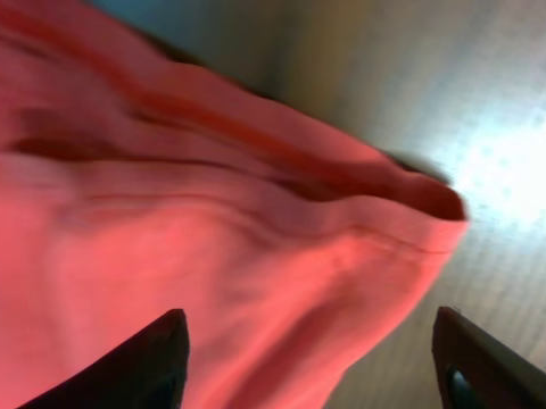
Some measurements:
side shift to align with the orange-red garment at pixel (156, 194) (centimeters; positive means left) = 5.6
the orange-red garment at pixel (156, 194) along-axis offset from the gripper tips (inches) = 2.0
